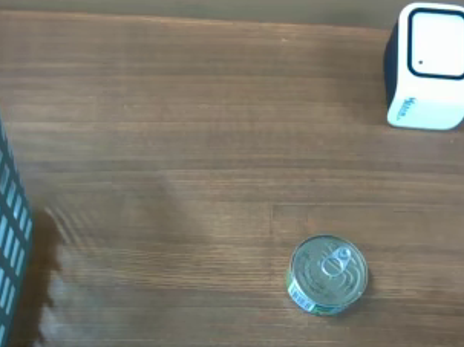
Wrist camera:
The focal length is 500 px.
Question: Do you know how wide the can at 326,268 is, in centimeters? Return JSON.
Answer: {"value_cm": 7.6}

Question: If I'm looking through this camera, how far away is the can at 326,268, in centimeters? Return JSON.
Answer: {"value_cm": 48.0}

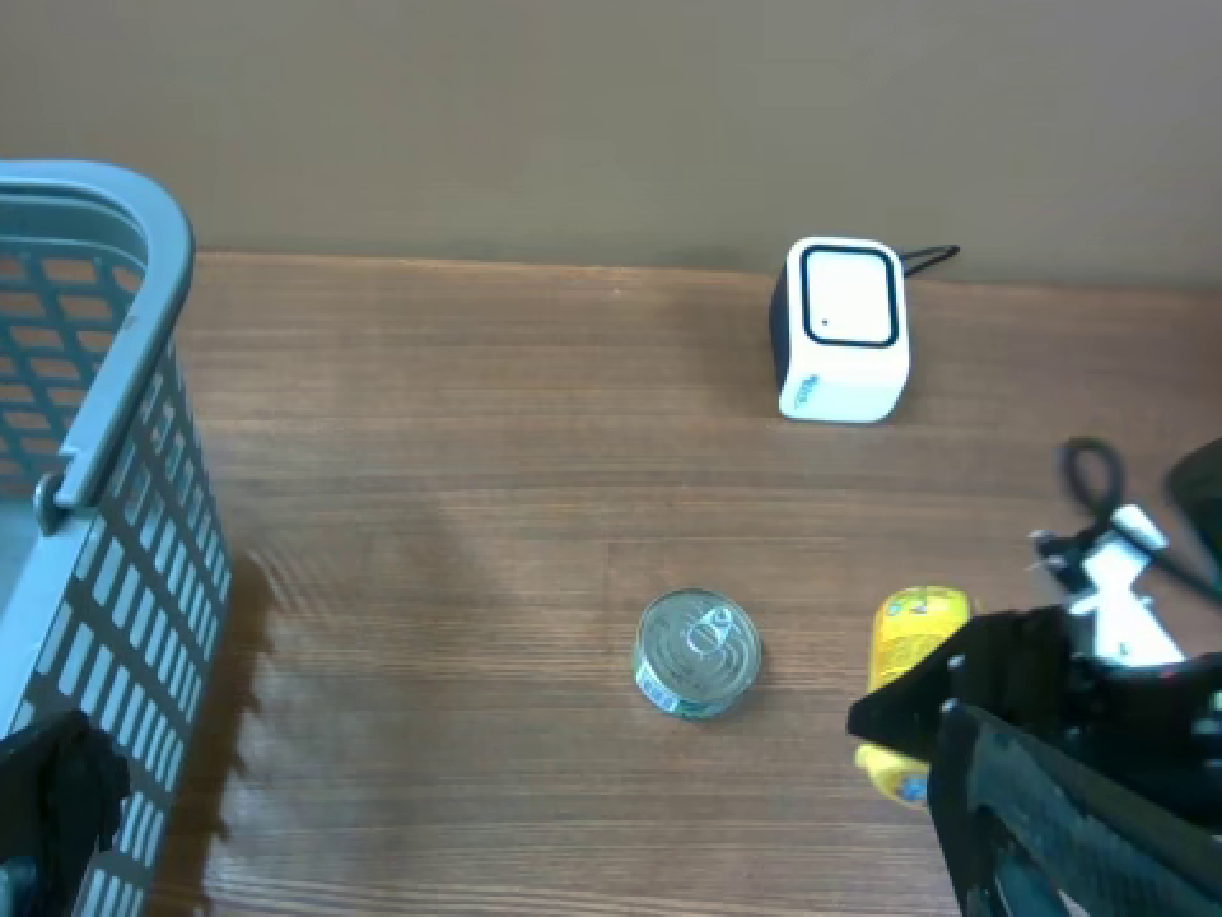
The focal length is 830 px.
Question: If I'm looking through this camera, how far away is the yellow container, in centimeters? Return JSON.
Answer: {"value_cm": 37.8}

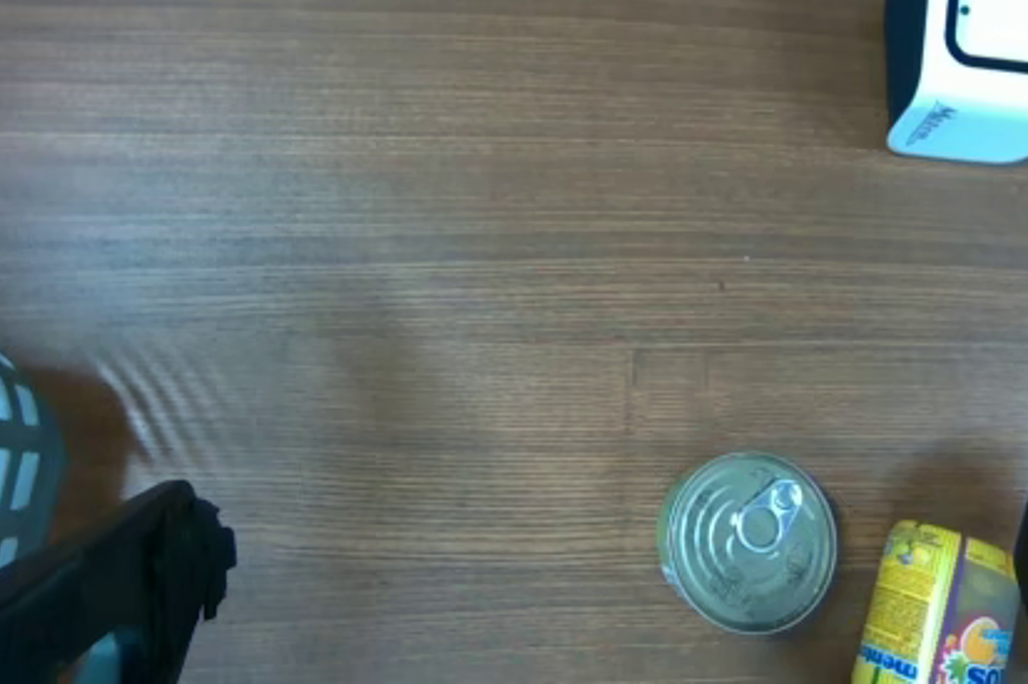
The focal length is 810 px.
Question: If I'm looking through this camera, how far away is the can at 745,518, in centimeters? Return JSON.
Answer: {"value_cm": 35.2}

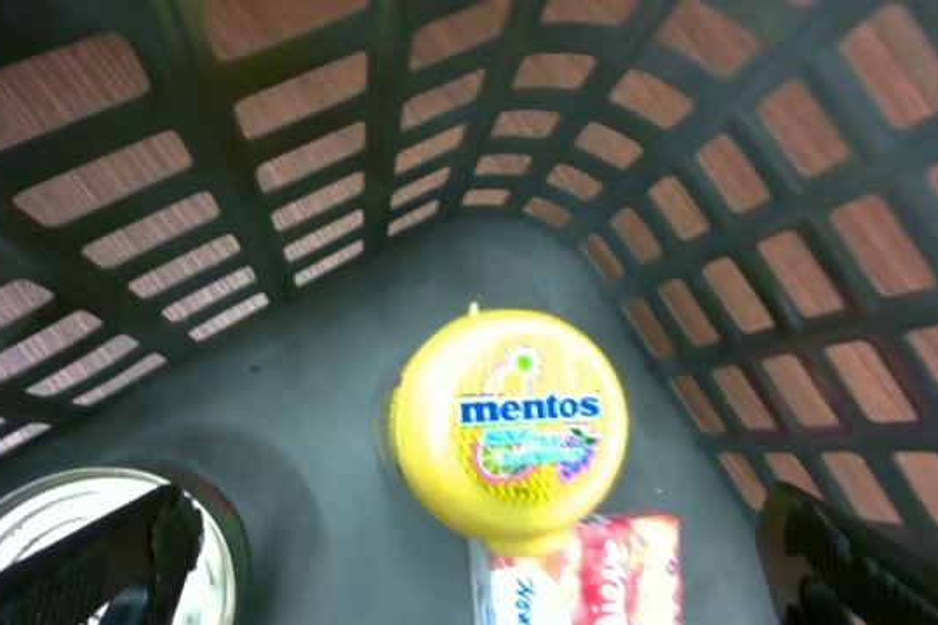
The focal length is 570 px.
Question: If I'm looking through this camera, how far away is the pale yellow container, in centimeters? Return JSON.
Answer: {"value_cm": 12.7}

